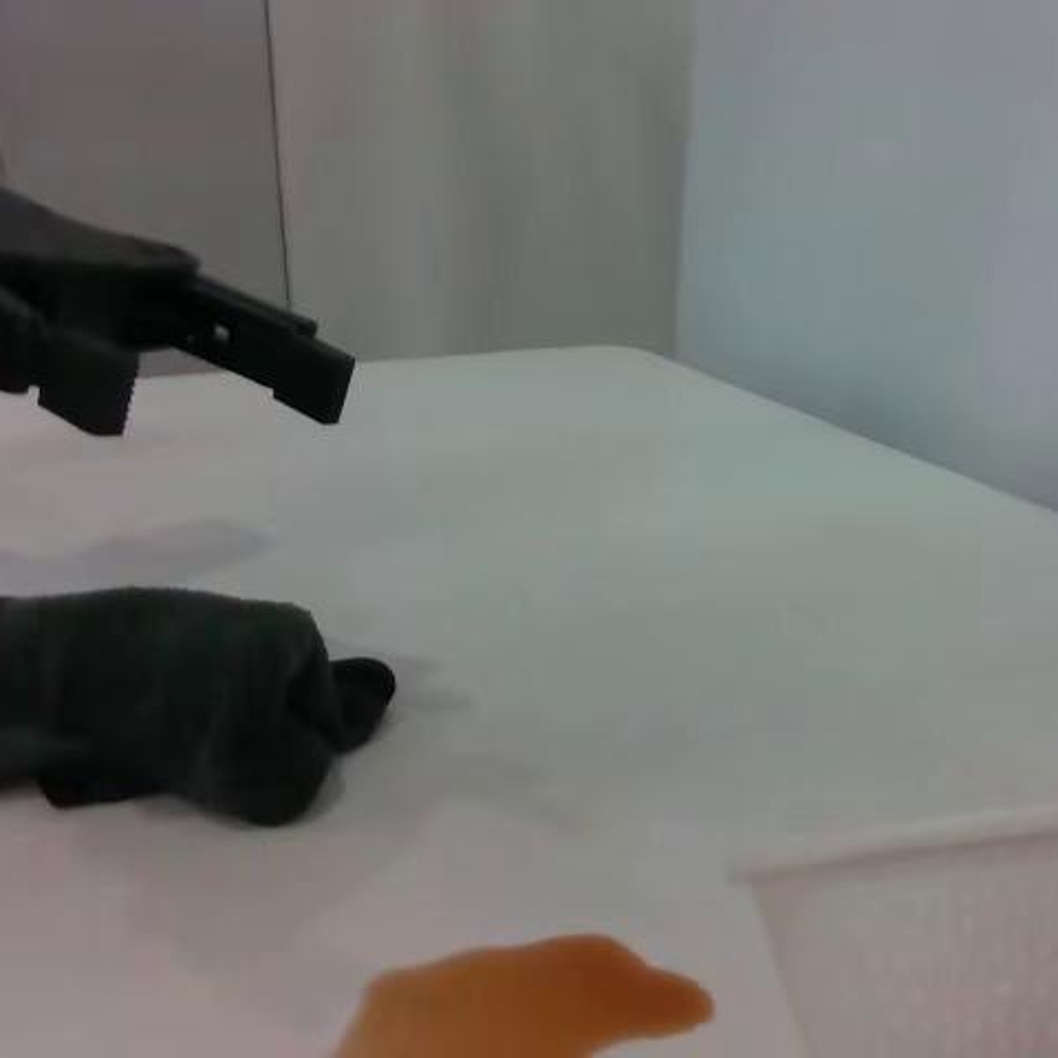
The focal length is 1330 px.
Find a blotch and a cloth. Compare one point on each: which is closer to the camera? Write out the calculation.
Blotch: pixel (525, 997), depth ≈ 27.2 cm
Cloth: pixel (168, 717), depth ≈ 32.9 cm
Compare the depths: 27.2 < 32.9
Answer: blotch
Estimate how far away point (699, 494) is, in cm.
58.6
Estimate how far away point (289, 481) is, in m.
0.568
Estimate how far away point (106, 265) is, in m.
0.327
